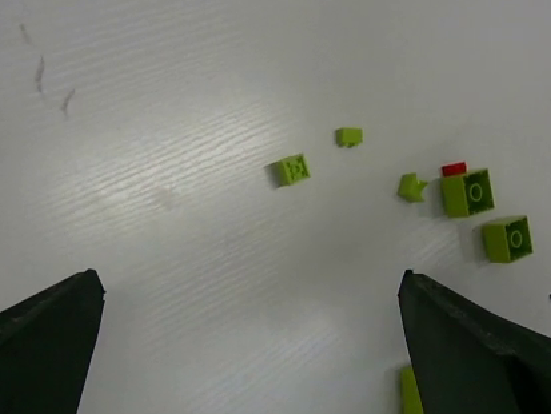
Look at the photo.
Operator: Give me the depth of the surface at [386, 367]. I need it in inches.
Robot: 14.3
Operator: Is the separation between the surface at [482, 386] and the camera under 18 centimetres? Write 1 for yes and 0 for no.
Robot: 1
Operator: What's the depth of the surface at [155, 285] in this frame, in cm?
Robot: 28.3
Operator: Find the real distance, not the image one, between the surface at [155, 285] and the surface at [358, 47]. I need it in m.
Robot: 0.213
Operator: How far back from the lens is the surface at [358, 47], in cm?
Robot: 36.6
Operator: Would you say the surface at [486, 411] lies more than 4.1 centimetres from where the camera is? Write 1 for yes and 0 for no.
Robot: 1
